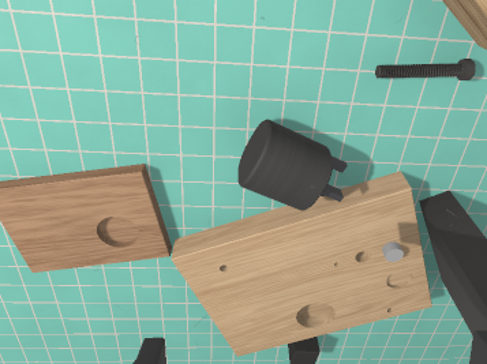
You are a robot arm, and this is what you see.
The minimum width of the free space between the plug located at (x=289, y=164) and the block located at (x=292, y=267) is 0.8 centimeters.
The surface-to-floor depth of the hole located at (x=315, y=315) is 1.1 centimeters.
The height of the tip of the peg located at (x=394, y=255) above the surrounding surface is 0.7 centimeters.
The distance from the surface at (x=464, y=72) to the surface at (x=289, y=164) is 11.4 centimeters.
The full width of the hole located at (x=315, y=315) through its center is 3.2 centimeters.
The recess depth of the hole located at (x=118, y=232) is 0.5 centimeters.
